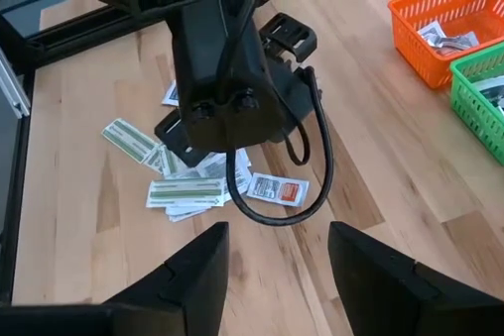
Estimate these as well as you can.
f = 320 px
Taking error as where the robot ended minus where it should be, in image x increasing rightward: if it should be at the green strip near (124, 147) but ended at the white packet near (277, 189), is the error negative or positive?
Positive
If a line-scan sensor read this frame column by column starting from the right edge, which would it capture first, the green strip or the white packet near (277, 189)?
The white packet
